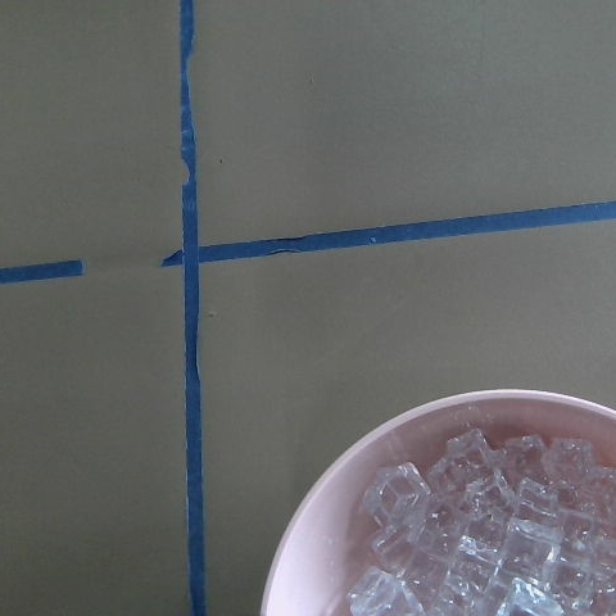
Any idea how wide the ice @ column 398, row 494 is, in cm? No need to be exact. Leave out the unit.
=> 3
